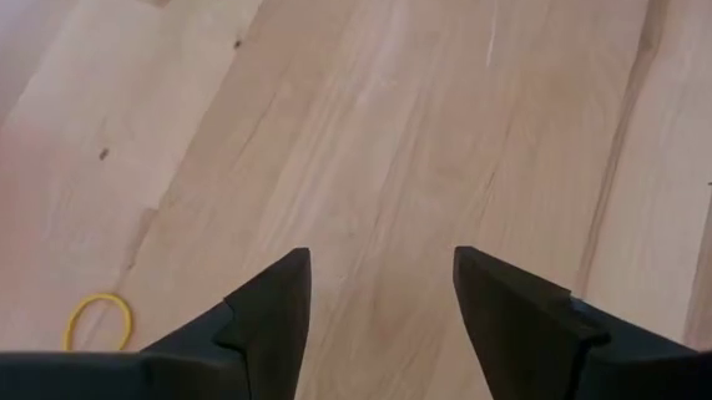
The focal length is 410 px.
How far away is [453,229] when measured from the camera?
0.603 ft

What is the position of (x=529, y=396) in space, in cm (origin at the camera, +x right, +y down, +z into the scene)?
(3.1, 3.5, 7.2)

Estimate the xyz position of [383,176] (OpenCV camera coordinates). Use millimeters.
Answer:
(13, -11, 189)

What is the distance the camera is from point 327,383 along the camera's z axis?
16.8 cm

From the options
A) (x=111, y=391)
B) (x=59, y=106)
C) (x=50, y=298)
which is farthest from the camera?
(x=59, y=106)

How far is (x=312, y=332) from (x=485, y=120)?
0.127m

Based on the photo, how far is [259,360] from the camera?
0.066 meters

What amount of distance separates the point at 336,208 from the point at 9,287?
0.151 metres

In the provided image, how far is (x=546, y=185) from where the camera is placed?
0.189 m

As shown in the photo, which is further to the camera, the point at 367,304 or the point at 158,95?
the point at 158,95

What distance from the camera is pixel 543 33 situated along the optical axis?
20.7cm

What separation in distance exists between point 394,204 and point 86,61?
0.564 feet

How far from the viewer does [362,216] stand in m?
0.184

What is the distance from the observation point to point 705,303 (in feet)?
0.585

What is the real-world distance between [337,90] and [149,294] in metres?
0.128

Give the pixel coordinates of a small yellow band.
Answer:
(97, 320)

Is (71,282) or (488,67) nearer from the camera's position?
(71,282)

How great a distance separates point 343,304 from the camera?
17.6 centimetres
